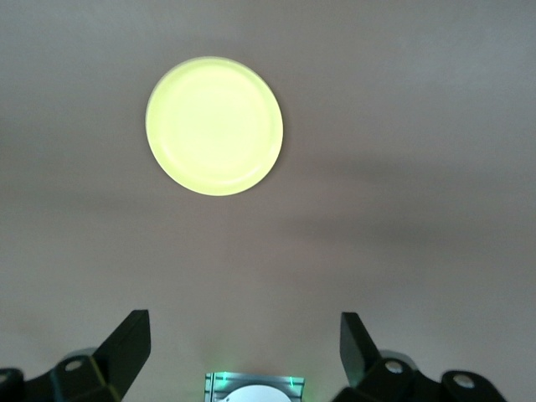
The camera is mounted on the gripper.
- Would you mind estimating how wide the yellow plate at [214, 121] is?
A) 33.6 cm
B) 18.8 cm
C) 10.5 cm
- B)
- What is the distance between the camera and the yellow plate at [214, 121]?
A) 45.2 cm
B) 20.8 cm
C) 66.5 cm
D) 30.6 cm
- A)
